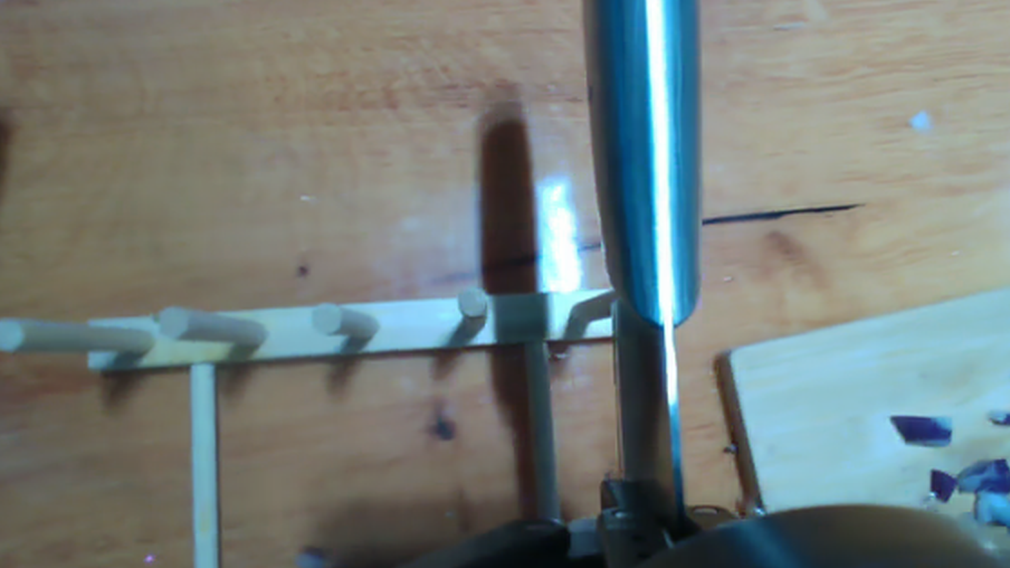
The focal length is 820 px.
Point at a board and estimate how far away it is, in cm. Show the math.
Pixel: (962, 357)
Opposite edges: (889, 316), (928, 492)
Size in pixels = √((928 - 889)² + (492 - 316)²) = 180 px
True size ≈ 7.0 cm
Distance = focal length × true size / size in pixels = 820 × 7.0 / 180 = 31.9 cm
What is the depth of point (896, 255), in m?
0.346
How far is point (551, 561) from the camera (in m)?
0.134
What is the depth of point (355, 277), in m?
0.337
